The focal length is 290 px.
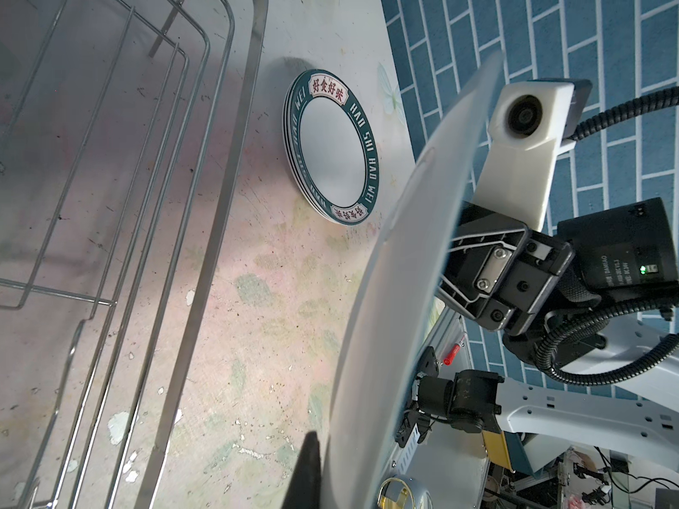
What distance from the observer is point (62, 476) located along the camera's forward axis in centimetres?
16.6

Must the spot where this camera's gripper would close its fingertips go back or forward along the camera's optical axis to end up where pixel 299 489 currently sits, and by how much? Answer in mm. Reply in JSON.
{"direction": "back", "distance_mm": 27}

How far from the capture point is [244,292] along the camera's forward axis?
285mm

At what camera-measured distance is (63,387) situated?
173 millimetres

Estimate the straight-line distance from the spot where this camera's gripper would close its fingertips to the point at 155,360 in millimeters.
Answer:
192

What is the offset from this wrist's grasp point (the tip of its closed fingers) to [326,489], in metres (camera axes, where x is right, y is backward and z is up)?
(0.002, 0.028, 0.008)

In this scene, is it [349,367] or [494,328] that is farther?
[494,328]

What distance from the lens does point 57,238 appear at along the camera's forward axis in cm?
18.2

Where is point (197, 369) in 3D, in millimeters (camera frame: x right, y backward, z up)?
(-126, -241, -96)

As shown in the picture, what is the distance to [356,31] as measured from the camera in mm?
498

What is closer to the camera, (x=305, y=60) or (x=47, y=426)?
(x=47, y=426)

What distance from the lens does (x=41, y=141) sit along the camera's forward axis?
0.601ft

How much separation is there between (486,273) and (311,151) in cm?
27.0

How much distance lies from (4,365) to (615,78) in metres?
0.801

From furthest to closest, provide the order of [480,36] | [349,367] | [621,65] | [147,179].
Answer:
[480,36]
[621,65]
[147,179]
[349,367]

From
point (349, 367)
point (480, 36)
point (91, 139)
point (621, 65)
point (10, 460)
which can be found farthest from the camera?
point (480, 36)

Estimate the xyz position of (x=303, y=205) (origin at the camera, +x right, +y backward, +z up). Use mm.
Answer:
(-47, -365, 55)

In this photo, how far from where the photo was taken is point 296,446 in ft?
1.031

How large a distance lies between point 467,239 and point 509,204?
0.036 m

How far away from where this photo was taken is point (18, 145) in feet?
0.573

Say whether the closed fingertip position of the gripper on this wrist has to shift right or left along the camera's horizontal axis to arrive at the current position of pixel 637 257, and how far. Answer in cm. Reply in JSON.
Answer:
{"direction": "right", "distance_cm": 19.8}

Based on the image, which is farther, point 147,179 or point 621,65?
point 621,65

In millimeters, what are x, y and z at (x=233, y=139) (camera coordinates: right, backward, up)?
(-109, -294, 107)

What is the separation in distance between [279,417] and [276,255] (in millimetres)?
166

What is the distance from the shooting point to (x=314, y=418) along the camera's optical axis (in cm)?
34.0

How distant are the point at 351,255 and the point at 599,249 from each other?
27.7 centimetres

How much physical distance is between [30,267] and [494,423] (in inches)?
21.59
